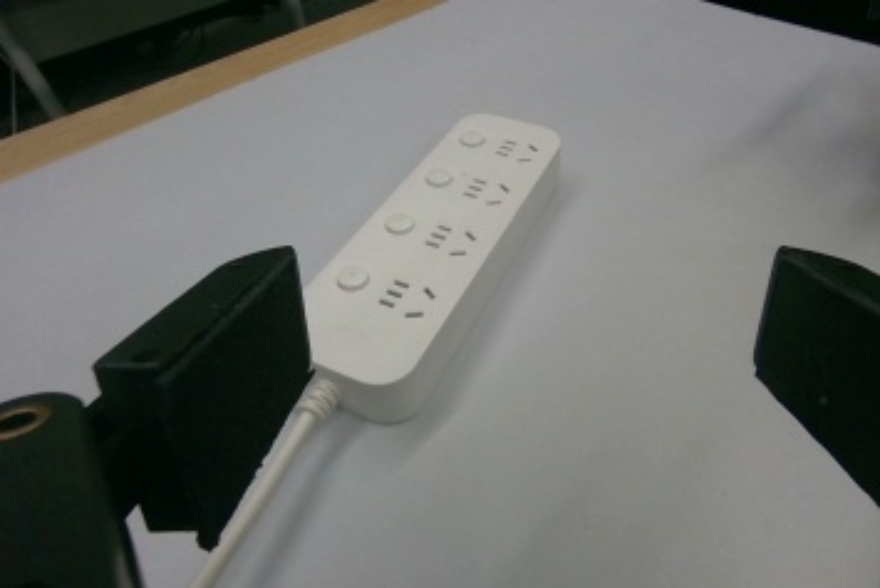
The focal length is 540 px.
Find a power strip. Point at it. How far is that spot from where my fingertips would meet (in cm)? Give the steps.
Where the fingertips would meet: at (519, 274), depth: about 10.8 cm
Power strip: at (397, 294), depth: about 24.8 cm
Ahead = object depth - fingertip depth = 24.8 - 10.8 = 14.0 cm
Right of the fingertips: about -5.0 cm
Down from the fingertips: about 0.3 cm
Straight-line distance = sqrt(ahead^2 + right^2 + down^2) = sqrt(14.0^2 + (-5.0)^2 + 0.3^2) = 14.9 cm
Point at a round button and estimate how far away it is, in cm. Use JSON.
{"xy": [350, 279], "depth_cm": 25.2}
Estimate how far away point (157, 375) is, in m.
0.061
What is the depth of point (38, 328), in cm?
27.6
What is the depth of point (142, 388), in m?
0.061
